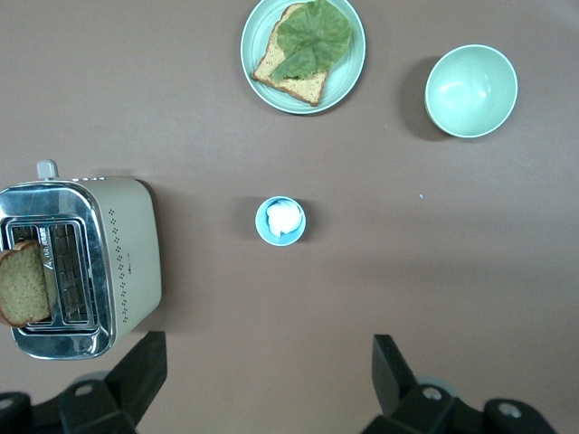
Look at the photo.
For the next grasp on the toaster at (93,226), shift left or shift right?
Left
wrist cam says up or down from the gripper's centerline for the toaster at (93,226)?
Up
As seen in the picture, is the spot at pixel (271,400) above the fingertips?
No
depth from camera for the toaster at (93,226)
About 45.6 cm
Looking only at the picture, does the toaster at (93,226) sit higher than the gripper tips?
Yes
